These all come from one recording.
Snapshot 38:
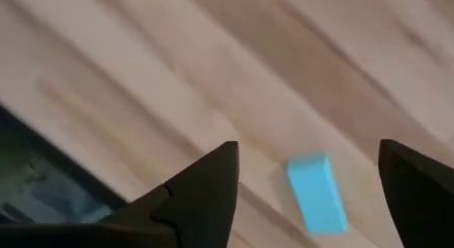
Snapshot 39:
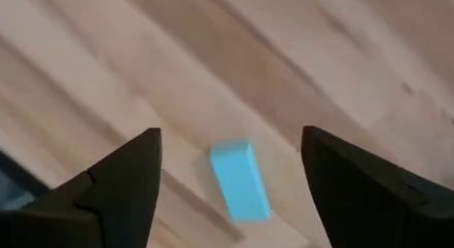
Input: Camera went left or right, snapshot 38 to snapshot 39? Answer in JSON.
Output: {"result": "right"}
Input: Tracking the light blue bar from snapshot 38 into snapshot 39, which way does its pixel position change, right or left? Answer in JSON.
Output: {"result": "left"}
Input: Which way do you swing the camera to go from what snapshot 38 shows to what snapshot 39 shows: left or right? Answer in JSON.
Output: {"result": "right"}
